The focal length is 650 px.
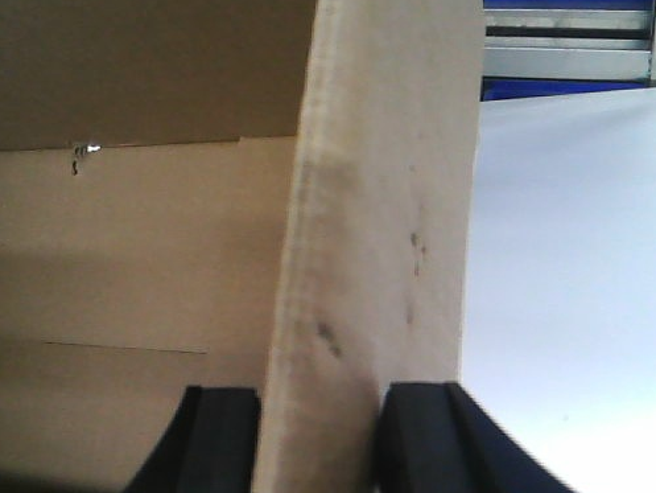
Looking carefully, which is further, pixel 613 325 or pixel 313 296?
pixel 613 325

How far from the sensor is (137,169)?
0.405 meters

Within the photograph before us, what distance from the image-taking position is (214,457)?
0.281 ft

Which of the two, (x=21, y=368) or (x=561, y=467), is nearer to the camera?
(x=21, y=368)

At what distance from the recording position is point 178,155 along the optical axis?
15.68 inches

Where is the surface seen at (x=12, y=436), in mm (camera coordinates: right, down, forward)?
(-182, 110, 378)

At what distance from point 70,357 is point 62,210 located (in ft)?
0.313

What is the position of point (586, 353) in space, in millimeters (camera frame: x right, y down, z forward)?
(209, 87, 538)

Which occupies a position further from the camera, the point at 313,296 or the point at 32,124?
the point at 32,124

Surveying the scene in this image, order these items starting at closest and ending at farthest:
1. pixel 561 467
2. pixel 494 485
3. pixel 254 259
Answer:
1. pixel 494 485
2. pixel 254 259
3. pixel 561 467

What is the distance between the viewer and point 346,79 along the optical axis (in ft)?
0.312

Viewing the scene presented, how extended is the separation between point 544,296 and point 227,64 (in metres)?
0.376

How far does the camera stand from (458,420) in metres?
0.093

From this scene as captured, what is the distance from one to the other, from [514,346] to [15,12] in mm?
434

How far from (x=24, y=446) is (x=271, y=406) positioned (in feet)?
1.143

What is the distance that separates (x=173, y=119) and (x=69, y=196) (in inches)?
3.96

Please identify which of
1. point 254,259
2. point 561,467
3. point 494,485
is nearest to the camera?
point 494,485

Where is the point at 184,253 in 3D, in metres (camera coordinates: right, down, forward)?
(-0.082, 0.004, 0.375)

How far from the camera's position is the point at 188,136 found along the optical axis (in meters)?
0.388

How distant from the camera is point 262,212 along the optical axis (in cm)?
36.8

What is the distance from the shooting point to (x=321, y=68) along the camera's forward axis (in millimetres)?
94

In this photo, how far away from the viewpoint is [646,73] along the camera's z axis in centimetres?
64.2

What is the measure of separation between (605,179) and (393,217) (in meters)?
0.550
